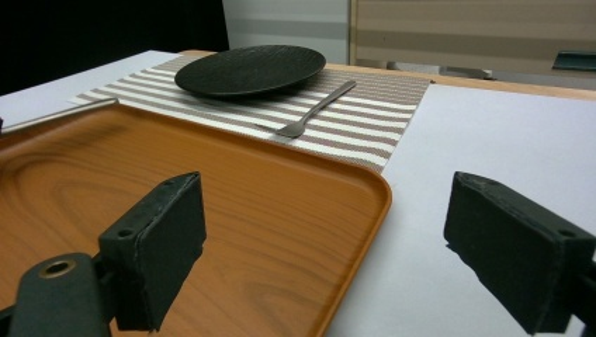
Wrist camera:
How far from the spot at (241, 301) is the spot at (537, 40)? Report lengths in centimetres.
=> 143.3
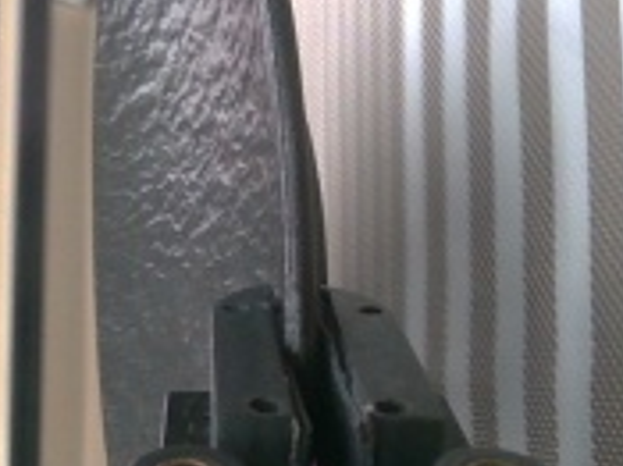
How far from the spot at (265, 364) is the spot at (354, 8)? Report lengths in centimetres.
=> 24.2
